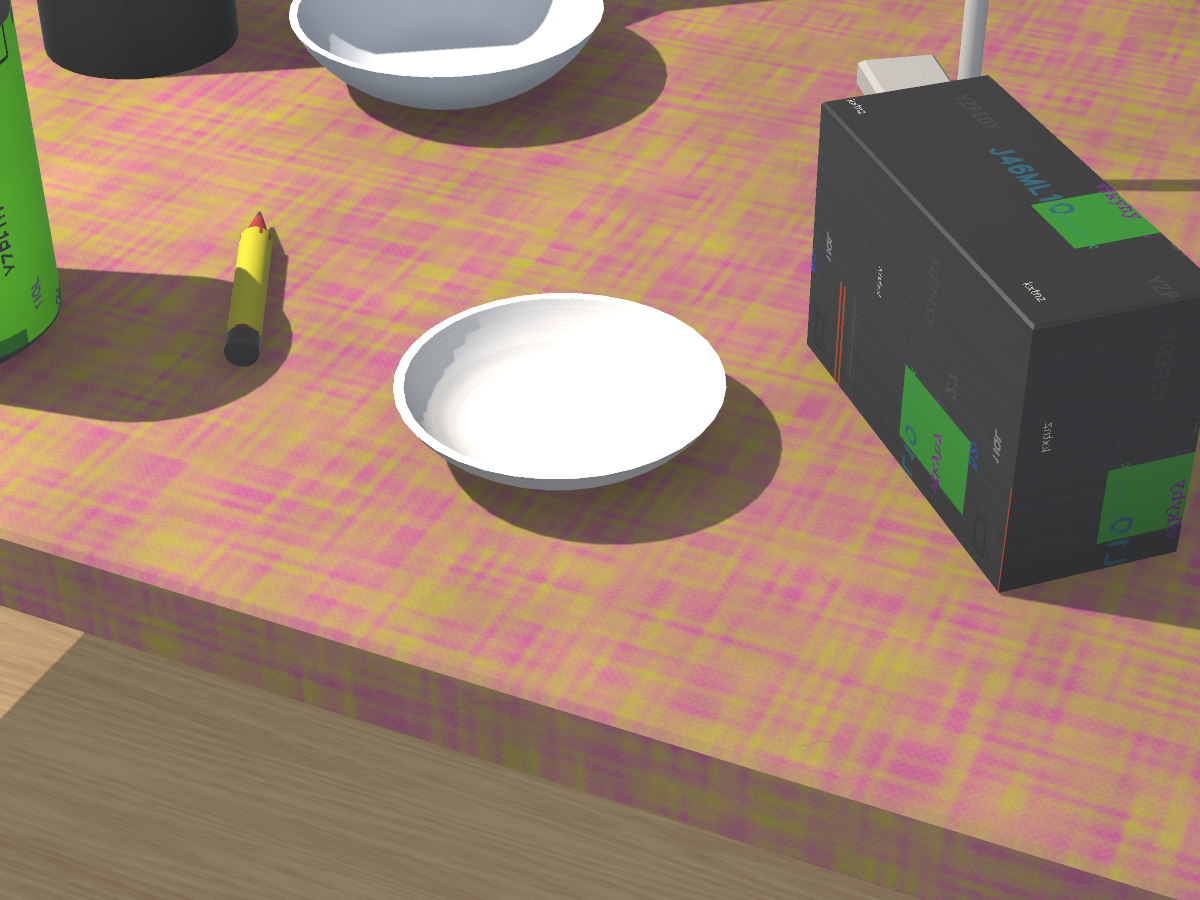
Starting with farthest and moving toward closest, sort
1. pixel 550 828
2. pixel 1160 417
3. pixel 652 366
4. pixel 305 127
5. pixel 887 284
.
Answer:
pixel 550 828 > pixel 305 127 > pixel 652 366 > pixel 887 284 > pixel 1160 417

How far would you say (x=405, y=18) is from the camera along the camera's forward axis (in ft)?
2.831

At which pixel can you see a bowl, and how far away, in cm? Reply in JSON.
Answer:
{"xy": [444, 46], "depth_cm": 85.2}

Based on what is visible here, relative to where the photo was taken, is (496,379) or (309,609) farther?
(496,379)

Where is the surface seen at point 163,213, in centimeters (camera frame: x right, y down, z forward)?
(-15.0, -8.1, 75.5)

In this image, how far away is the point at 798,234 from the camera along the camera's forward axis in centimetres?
74.2

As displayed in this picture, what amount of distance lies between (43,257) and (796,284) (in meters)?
0.239

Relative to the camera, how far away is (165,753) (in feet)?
5.112

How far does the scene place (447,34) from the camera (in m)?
0.861

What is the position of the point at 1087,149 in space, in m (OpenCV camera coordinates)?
(0.175, -0.108, 0.790)

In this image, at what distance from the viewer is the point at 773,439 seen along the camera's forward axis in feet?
2.116

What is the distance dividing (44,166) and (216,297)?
4.55 inches

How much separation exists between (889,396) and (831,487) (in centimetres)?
3.2

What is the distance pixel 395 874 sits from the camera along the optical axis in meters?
1.463

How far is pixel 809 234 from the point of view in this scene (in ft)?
2.434

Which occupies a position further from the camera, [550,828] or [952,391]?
[550,828]

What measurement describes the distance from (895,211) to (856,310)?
47 mm

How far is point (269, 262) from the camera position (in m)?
0.717
